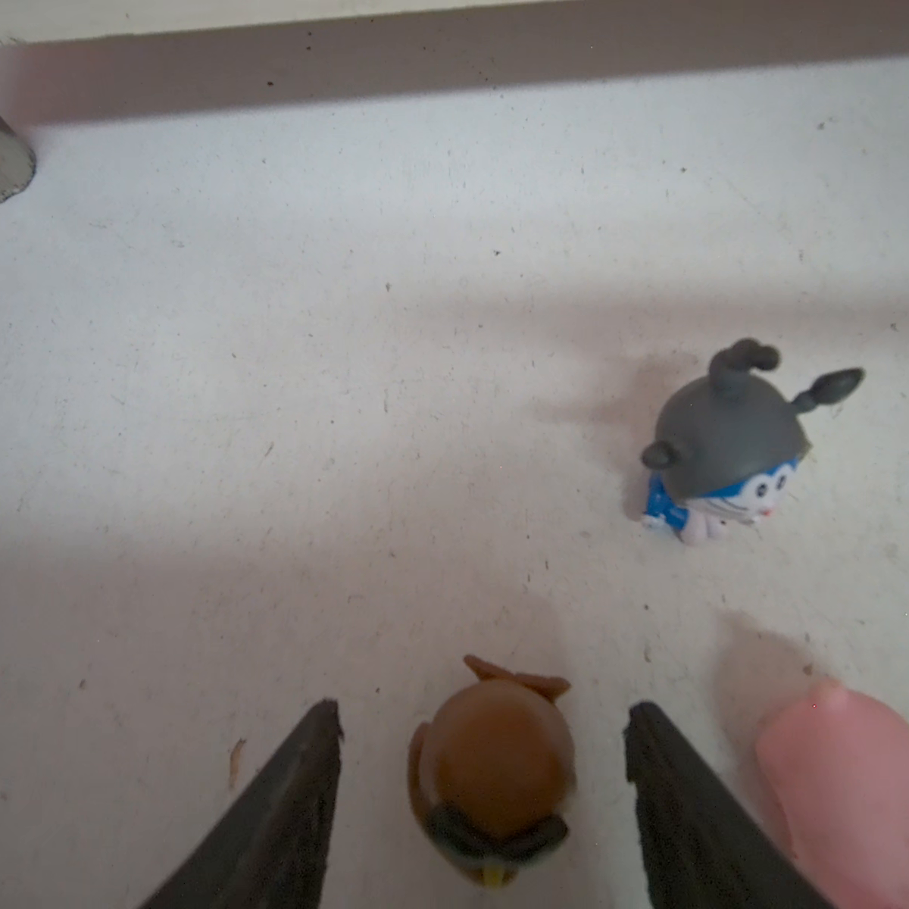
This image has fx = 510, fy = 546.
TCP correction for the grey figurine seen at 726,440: right: 1.9 inches and up: 1.7 inches
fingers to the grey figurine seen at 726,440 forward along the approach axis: 1.0 inches
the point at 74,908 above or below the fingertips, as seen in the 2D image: below
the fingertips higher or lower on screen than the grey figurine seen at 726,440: lower
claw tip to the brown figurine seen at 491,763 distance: 0.5 inches
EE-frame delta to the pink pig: right: 2.8 inches, down: 0.3 inches and back: 0.3 inches
